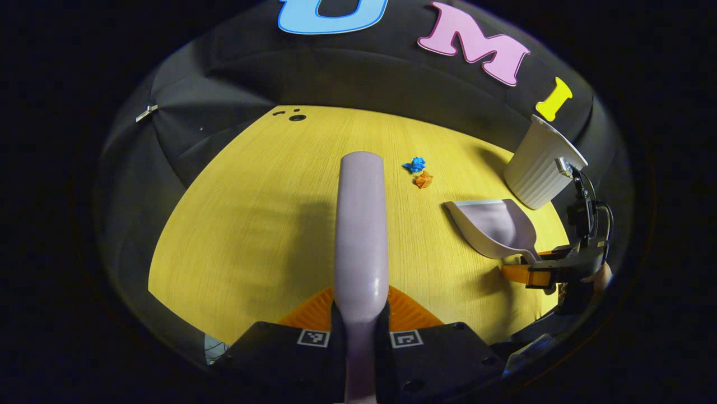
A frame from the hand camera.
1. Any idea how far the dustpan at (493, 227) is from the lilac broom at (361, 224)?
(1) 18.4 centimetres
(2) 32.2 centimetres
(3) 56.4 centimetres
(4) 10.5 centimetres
2
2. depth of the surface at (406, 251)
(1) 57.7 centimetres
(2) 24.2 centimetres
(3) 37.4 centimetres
2
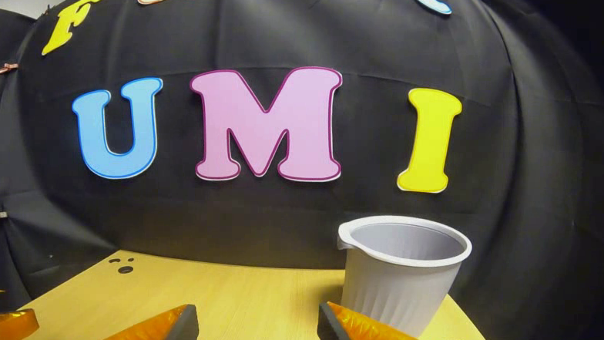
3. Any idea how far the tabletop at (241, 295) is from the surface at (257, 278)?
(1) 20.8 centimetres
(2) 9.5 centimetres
2
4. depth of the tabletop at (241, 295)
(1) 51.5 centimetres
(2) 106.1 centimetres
1
